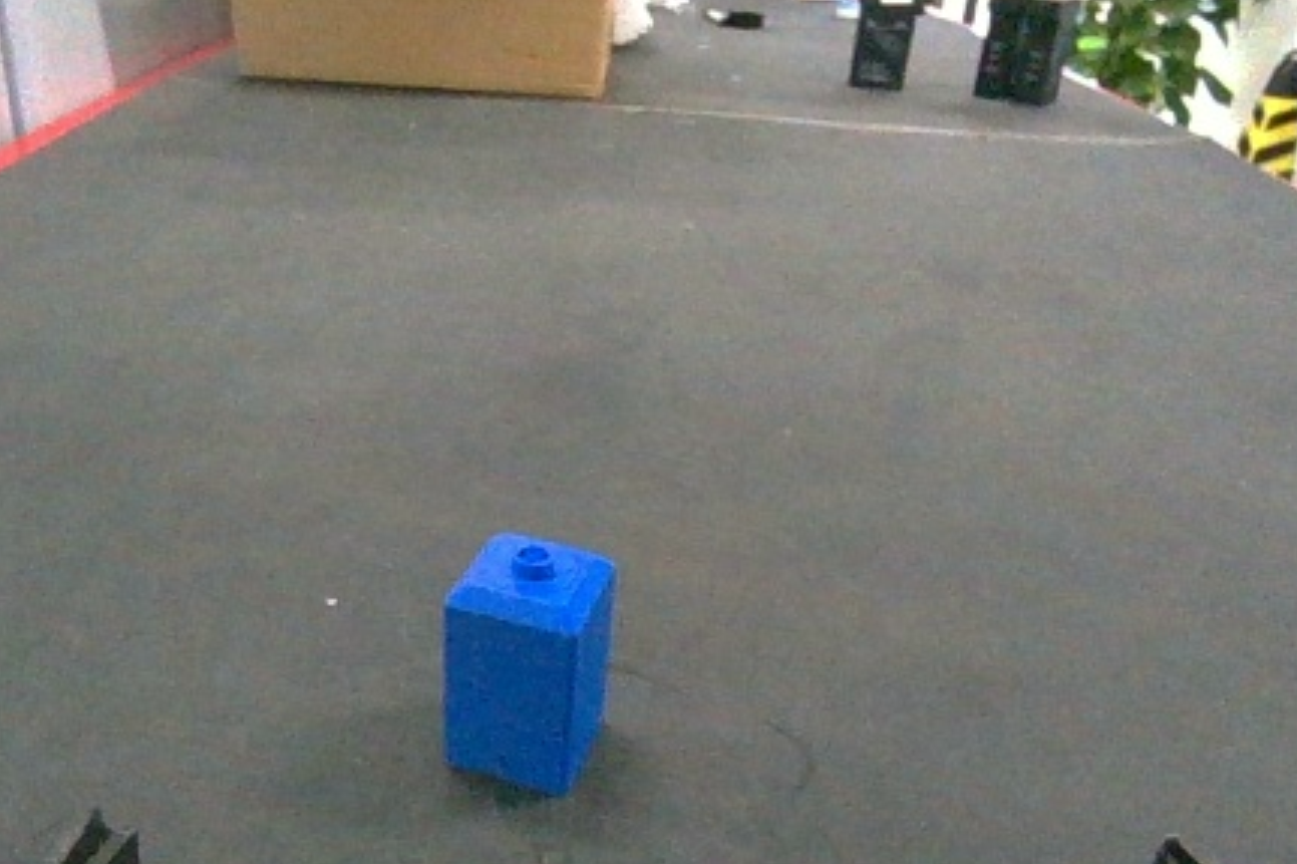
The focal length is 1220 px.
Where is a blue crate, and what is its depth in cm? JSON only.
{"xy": [528, 618], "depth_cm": 36.8}
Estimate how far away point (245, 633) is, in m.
0.474
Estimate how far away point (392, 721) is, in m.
0.430
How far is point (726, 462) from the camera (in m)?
0.623
